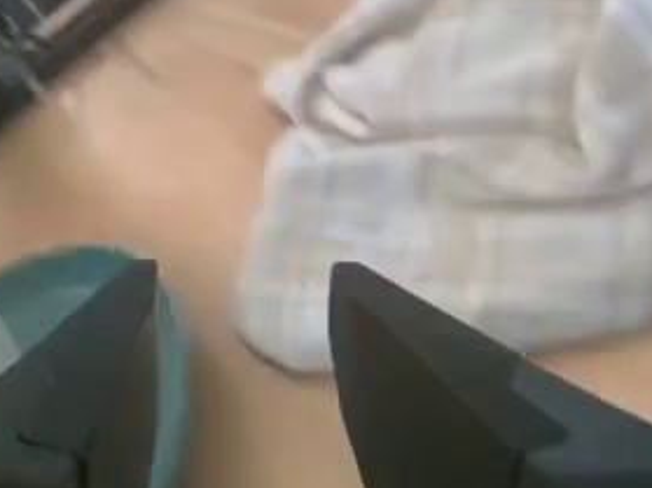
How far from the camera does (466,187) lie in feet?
0.96

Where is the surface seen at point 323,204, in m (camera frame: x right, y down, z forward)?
(-0.002, -0.016, 0.314)

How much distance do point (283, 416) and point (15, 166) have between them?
1.316 feet

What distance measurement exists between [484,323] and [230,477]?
0.360 ft

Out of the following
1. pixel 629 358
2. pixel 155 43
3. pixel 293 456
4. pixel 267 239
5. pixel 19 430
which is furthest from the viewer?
pixel 155 43

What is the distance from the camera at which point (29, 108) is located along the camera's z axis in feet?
2.19

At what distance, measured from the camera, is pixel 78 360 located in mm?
71

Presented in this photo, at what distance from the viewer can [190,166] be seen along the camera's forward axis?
0.46m

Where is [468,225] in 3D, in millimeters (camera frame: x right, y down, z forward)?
(50, -7, 289)

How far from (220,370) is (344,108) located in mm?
130

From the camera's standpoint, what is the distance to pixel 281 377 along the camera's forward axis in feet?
1.02

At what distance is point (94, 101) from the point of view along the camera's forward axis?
23.80 inches

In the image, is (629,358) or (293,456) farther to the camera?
(293,456)

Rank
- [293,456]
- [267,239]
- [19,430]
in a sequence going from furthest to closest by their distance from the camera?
[267,239] → [293,456] → [19,430]

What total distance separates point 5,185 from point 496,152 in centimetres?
42.7

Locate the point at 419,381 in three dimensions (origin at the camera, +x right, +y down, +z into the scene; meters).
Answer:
(0.009, 0.014, 0.081)

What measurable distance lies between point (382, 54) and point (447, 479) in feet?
1.01

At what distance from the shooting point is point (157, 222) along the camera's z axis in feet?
1.42

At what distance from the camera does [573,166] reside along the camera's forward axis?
27.2 centimetres

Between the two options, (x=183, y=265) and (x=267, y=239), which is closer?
(x=267, y=239)

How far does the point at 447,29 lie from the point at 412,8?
0.03 m

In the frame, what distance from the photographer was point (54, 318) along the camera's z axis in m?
0.39

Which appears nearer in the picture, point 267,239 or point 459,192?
point 459,192
